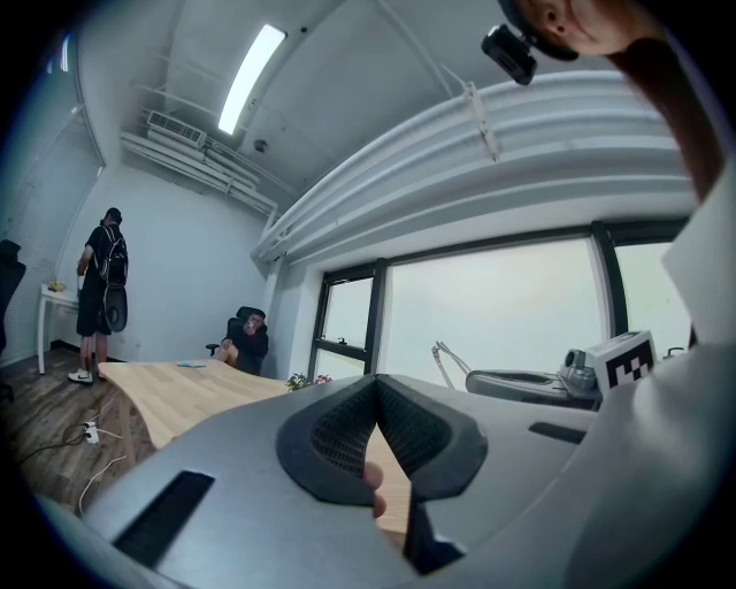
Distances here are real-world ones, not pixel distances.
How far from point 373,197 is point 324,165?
1.580m

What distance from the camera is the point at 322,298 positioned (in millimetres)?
2081

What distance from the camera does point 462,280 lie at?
46.92 inches

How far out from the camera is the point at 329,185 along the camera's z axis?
1031 mm

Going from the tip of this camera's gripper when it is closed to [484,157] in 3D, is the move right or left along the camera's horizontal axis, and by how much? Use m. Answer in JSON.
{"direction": "right", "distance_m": 0.572}

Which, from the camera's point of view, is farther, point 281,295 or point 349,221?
point 281,295

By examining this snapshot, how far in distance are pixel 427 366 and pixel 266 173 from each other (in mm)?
3125

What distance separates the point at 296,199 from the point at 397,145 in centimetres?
245.2

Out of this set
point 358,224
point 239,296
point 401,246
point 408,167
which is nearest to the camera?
point 408,167

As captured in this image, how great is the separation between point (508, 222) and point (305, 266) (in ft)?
6.696

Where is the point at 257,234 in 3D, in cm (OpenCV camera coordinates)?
(-182.7, -95.1, 242.3)

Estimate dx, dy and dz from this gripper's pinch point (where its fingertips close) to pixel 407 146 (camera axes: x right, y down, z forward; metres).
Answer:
(0.194, -0.857, 0.664)

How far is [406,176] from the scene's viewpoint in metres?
0.897

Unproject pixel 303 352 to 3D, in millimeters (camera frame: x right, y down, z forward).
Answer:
(-777, 684, 1861)

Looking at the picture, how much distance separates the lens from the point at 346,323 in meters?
1.799

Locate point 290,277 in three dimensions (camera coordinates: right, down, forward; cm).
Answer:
(-111.8, -21.4, 228.3)

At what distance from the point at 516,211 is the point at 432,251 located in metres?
0.680

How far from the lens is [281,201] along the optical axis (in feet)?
7.916

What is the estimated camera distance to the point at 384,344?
1.445 metres

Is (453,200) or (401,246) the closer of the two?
(453,200)

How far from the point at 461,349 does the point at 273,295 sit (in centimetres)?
228.3

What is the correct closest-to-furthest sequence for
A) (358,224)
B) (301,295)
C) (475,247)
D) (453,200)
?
(453,200) < (475,247) < (358,224) < (301,295)

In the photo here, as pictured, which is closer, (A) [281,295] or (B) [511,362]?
(B) [511,362]

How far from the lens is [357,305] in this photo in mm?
1755

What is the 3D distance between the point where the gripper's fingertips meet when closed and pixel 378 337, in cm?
137.3

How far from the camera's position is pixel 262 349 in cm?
168.6

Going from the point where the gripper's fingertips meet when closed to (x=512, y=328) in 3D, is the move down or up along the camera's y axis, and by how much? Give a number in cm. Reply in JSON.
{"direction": "down", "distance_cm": 17.1}
